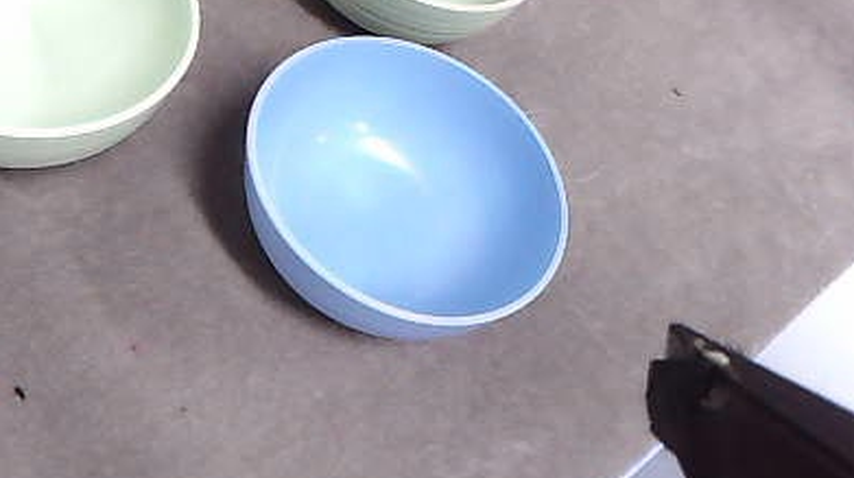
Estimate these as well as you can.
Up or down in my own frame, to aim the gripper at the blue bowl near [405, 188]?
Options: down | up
down
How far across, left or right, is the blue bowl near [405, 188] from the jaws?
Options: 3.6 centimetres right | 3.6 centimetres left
3.6 centimetres right
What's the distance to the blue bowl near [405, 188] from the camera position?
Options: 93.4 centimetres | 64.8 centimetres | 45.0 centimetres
45.0 centimetres
